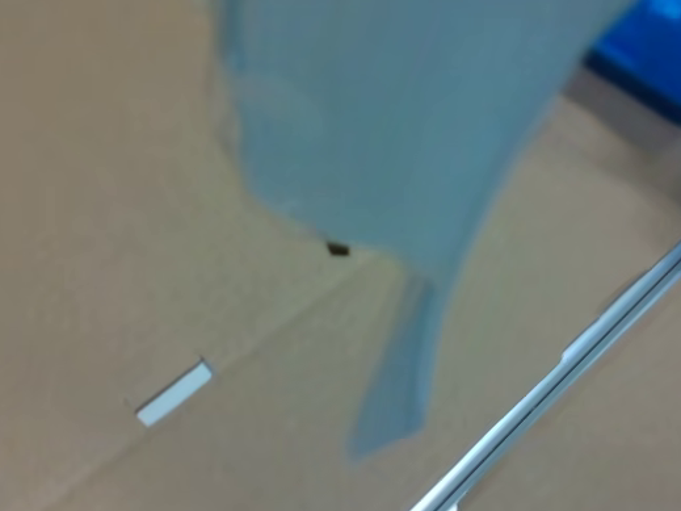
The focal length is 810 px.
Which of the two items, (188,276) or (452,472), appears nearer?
(452,472)

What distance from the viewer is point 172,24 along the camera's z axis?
0.379 metres

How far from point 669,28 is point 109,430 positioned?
0.254 m

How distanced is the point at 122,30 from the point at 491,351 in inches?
8.87

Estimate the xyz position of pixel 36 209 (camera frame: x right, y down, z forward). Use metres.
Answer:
(-0.116, -0.018, 0.316)

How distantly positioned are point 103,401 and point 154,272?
0.052 m

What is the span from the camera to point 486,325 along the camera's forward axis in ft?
0.942

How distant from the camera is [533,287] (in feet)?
0.971

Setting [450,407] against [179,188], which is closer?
[450,407]

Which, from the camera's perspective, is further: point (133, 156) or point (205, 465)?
point (133, 156)

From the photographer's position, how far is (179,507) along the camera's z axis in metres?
0.252

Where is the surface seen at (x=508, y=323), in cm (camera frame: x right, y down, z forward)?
(6.0, 2.4, 28.8)

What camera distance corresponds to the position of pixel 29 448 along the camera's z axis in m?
0.262

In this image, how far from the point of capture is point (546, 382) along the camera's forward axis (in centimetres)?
27.5

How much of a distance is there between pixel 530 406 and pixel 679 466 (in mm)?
49

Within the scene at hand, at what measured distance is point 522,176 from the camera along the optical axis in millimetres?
326

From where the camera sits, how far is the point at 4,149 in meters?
0.333
